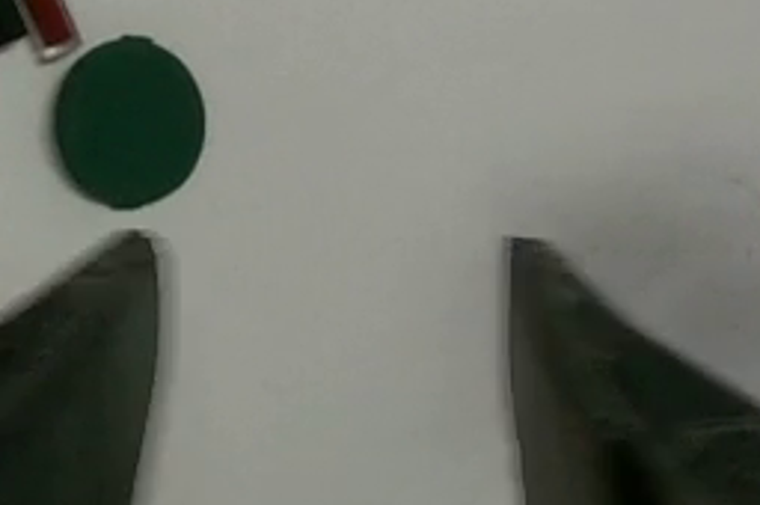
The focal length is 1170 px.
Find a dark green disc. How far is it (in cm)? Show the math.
Location: (129, 117)
Edge pixels: (91, 48), (164, 194)
Span in pixels = √((164 − 91)² + (194 − 48)²) = 163 px
Actual span ≈ 5.1 cm
Depth = focal length × actual span / span in pixels = 1170 × 5.1 / 163 = 36.6 cm
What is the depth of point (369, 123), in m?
0.422
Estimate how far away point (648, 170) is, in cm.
50.7
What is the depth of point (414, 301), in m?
0.433
